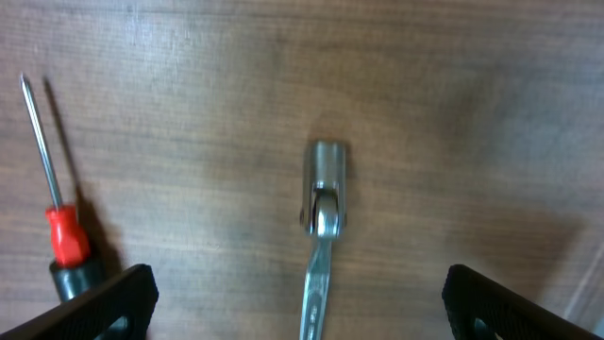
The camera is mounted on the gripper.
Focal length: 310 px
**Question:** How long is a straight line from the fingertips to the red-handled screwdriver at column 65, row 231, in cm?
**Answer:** 10.0 centimetres

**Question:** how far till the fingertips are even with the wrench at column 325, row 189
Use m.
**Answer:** 0.027 metres

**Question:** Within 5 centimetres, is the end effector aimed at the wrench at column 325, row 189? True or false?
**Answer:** true

